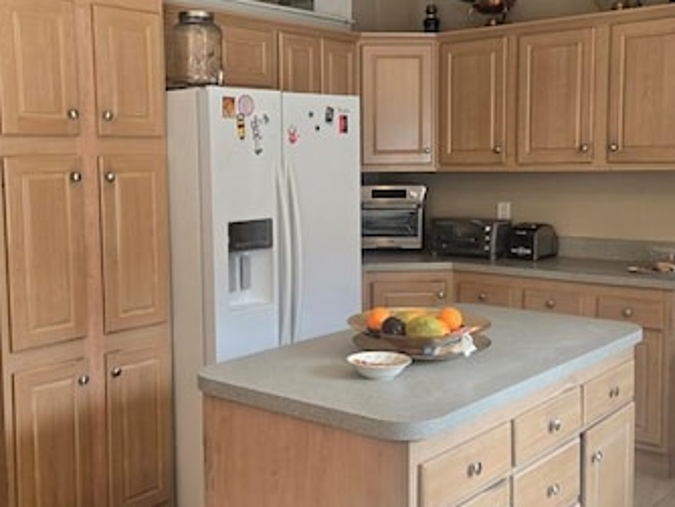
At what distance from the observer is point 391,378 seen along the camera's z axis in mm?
2107

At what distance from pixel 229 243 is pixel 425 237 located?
6.90 ft

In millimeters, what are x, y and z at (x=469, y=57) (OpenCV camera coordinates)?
(722, -1074, 4678)

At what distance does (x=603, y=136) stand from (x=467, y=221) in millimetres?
862

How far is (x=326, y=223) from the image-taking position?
12.3 ft

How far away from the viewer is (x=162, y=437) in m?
3.38

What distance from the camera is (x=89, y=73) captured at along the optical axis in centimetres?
298

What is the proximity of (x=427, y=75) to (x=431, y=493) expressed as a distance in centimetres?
330

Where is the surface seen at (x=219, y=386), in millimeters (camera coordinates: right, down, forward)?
(-293, 329, 2090)

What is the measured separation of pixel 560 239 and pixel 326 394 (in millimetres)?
3119

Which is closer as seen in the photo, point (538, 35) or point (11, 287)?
point (11, 287)

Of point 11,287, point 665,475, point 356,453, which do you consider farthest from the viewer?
point 665,475

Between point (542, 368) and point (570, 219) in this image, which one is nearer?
point (542, 368)

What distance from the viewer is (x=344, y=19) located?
4.85m

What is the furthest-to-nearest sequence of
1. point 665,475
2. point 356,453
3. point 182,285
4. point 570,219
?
point 570,219, point 665,475, point 182,285, point 356,453

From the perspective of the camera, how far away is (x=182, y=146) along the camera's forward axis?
10.7ft

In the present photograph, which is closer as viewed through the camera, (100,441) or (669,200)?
(100,441)

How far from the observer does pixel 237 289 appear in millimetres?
3420

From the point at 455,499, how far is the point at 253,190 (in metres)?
1.76

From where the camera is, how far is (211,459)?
2.14 metres

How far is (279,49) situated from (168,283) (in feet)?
4.85

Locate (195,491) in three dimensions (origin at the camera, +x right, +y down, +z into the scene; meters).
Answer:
(-0.58, 0.96, 3.41)

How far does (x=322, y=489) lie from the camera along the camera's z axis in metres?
1.94
